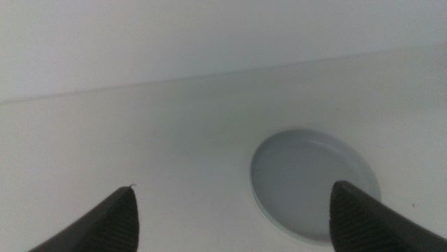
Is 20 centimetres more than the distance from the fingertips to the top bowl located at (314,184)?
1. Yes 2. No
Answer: 2
